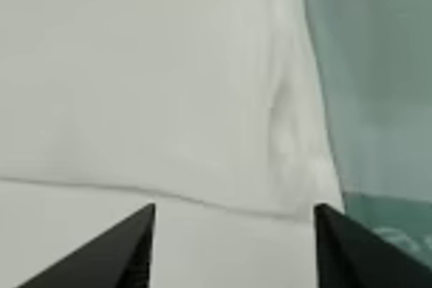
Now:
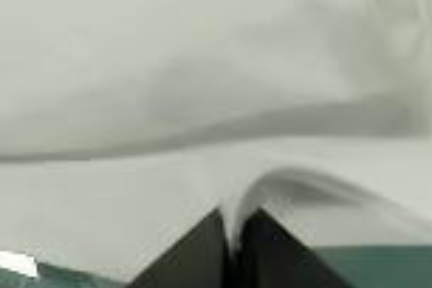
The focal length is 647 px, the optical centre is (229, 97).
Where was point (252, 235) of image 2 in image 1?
on the gripper
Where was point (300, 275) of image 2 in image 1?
on the gripper
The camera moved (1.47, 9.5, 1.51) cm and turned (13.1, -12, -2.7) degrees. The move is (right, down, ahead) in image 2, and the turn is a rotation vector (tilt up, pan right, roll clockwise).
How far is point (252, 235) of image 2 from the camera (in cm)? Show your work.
In image 1: it moves with the camera, so can't triangulate
Depth ≈ 16.8 cm
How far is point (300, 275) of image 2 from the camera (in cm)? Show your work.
In image 1: it moves with the camera, so can't triangulate
Depth ≈ 14.2 cm
